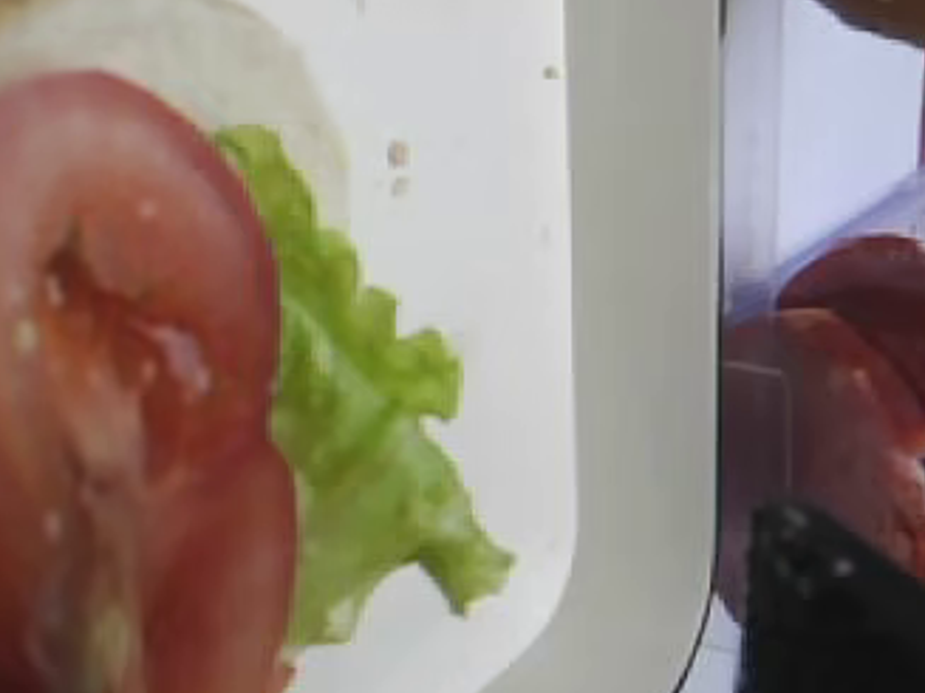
Q: Before grasping the tomato slice at (63, 301), does the gripper need to go left? (Y/N)
A: Y
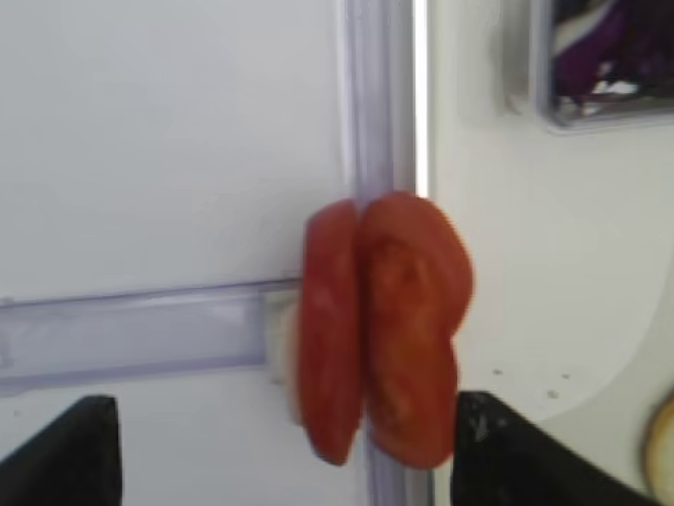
Q: Before grasping the tomato slice at (328, 366), does the gripper need to go left? (Y/N)
A: N
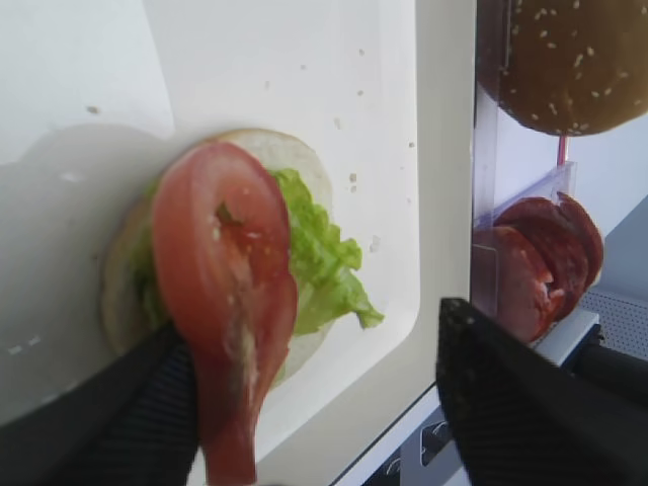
Q: Before grasping the tomato slice at (221, 230), does the gripper need to go left? (Y/N)
A: Y
